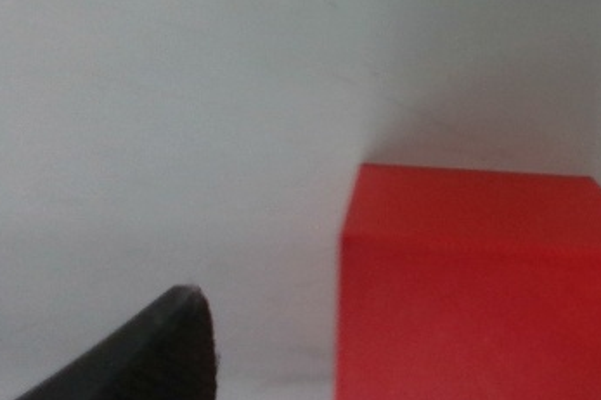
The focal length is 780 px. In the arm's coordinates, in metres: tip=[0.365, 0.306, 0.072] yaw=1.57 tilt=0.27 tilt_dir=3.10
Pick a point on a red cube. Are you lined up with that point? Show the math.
Red cube: at (499, 303)
Where the gripper would land: (440, 354)
Gap right in the image ≈ 0.009 m
Gap up in the image ≈ 0.009 m
Image right, in the arm's axes = (cos(yaw), sin(yaw)) = (cos(1.57), sin(1.57)) = (0.001, 1.000)
Image up, in the arm's axes = (-sin(yaw), cos(yaw)) = (-1.000, 0.001)
Move = gap right × image right + gap up × image up = 0.009 × (0.001, 1.000) + 0.009 × (-1.000, 0.001) = (-0.009, 0.009) m
Goal = tip + move = (0.365, 0.306) + (-0.009, 0.009) = (0.356, 0.315) m
Length of the move = √((-0.009)² + 0.009²) = 0.013 m
Lined up (within 0.02 m)? 0.013 < 0.02, so yes
